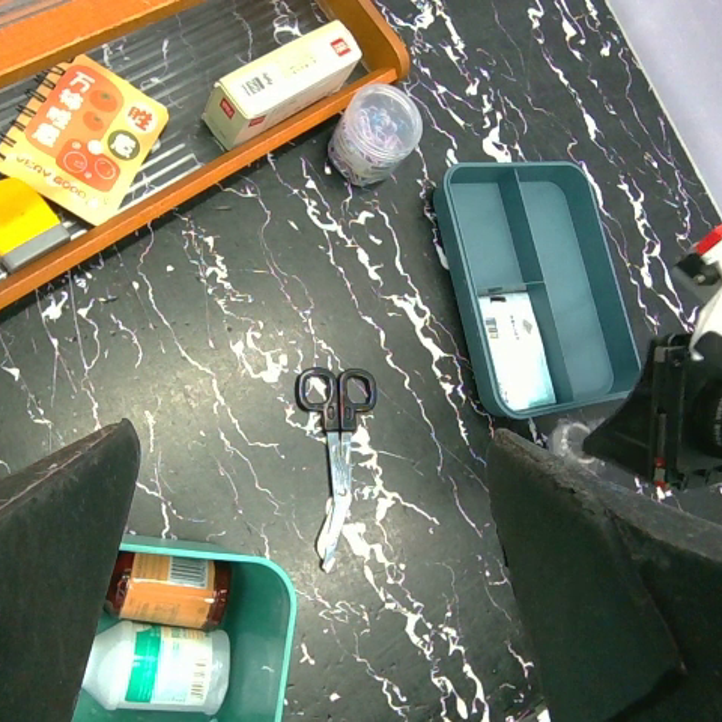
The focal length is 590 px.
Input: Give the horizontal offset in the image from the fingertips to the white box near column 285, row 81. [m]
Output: left by 0.022m
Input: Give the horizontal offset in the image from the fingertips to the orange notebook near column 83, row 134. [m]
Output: left by 0.157m
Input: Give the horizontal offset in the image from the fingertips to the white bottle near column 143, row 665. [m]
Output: left by 0.092m
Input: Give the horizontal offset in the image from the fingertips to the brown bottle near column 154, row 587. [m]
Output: left by 0.089m
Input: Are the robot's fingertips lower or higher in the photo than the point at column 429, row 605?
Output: higher
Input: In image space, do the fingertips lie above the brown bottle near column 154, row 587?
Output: yes
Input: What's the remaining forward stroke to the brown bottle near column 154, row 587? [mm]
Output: 34mm
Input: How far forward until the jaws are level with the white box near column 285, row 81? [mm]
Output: 332mm
